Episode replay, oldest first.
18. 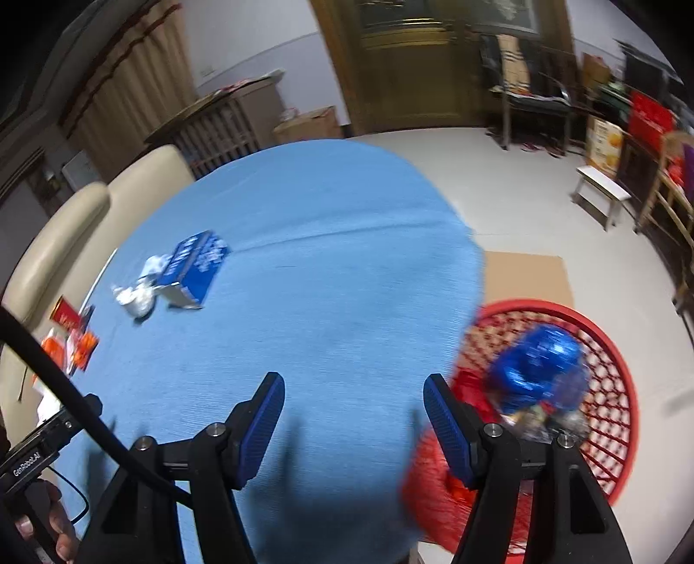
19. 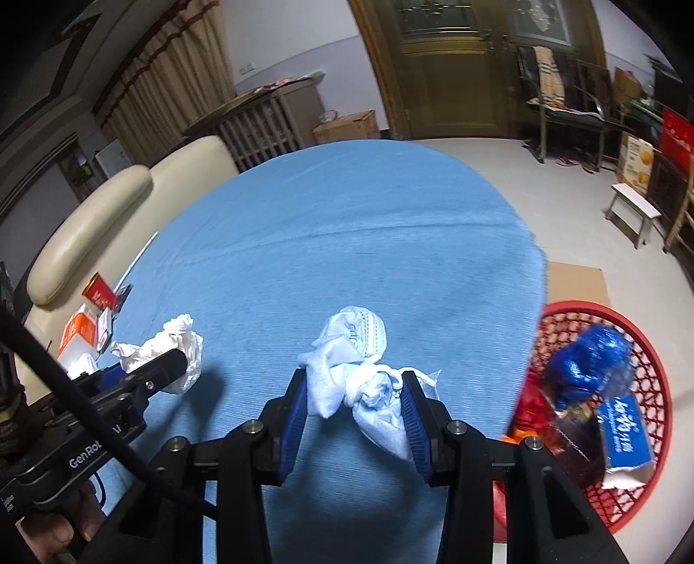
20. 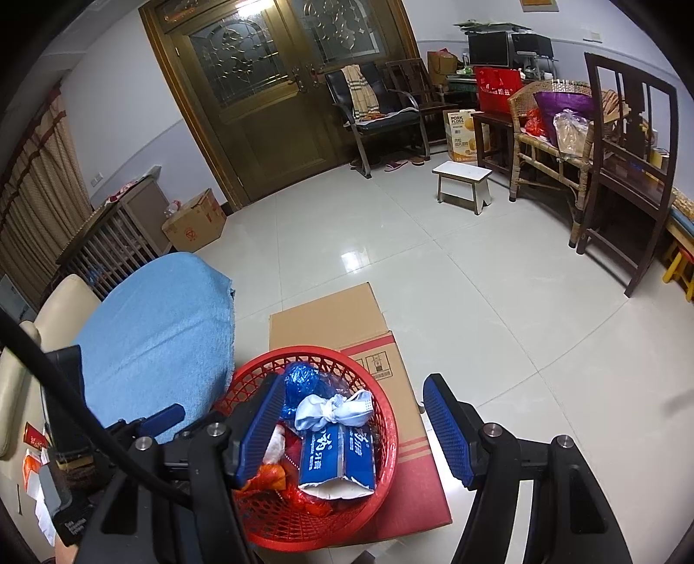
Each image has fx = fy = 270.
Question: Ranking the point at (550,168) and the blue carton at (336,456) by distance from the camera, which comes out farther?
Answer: point at (550,168)

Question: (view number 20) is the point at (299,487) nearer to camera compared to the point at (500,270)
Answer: Yes

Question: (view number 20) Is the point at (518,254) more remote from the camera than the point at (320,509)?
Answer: Yes

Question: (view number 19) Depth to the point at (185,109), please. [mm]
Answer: 2032

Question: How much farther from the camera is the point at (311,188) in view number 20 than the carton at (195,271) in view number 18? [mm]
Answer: 1912

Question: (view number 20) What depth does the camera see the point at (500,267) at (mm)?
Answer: 1019

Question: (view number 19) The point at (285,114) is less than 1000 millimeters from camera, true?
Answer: No

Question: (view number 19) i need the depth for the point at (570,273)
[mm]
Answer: 347

